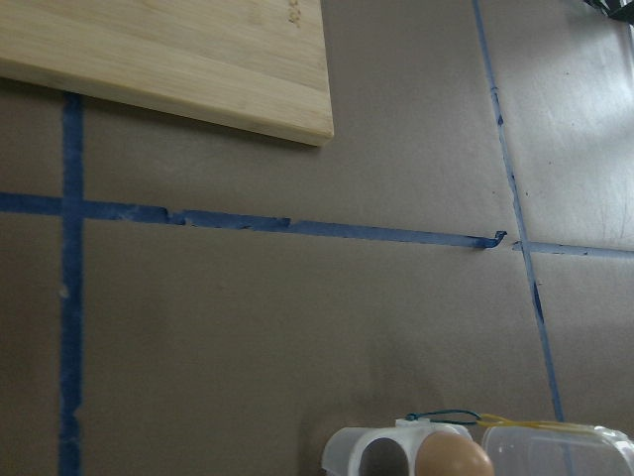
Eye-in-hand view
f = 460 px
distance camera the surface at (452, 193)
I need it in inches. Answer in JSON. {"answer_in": 16.5}
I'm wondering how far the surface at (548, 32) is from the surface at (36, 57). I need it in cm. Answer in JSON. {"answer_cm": 61.4}
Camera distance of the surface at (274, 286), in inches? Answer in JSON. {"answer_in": 11.8}
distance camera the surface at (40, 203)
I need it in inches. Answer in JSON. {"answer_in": 9.3}
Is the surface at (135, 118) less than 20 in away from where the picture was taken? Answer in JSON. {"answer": true}
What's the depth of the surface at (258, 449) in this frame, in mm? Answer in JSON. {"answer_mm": 267}
